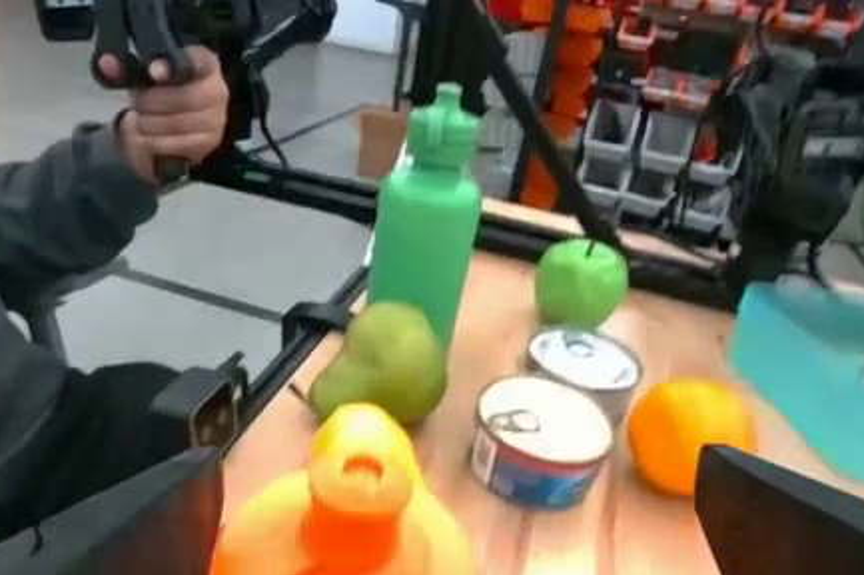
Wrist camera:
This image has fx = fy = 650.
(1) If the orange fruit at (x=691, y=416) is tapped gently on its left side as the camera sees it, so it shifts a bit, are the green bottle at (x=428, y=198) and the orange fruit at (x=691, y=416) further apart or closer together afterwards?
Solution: Further apart
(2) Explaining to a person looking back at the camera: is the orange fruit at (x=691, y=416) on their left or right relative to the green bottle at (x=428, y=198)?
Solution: Left
